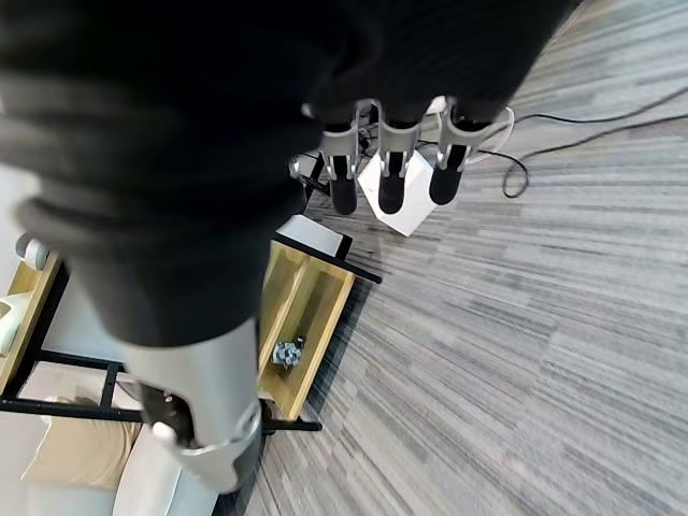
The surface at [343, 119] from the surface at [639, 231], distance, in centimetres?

Best guess: 73 cm.

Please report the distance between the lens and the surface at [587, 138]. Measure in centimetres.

Approximately 74 cm.

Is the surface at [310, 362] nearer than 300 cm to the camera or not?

yes

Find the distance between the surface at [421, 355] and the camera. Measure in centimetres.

Roughly 91 cm from the viewpoint.

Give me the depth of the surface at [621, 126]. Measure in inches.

27 in.

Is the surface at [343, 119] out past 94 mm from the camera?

yes

